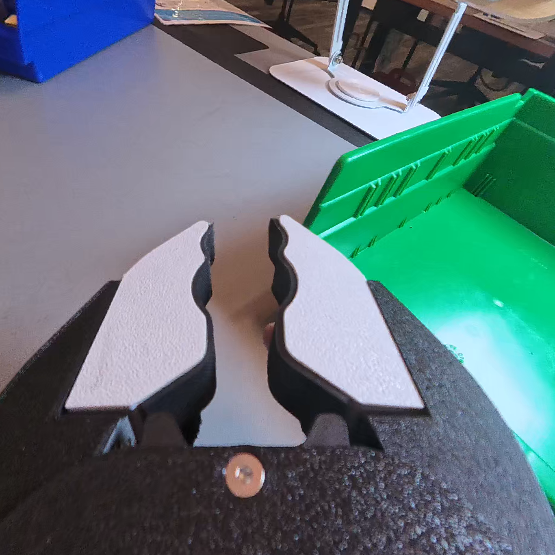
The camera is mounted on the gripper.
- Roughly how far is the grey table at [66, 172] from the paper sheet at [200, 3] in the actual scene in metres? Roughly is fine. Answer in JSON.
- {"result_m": 0.54}
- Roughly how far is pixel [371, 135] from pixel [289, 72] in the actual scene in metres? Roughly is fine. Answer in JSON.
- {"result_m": 0.17}
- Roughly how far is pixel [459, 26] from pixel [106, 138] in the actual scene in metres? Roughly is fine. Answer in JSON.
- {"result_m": 1.60}
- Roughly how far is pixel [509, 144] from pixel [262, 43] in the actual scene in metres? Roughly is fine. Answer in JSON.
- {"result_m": 0.40}
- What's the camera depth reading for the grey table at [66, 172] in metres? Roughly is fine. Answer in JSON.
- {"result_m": 0.24}
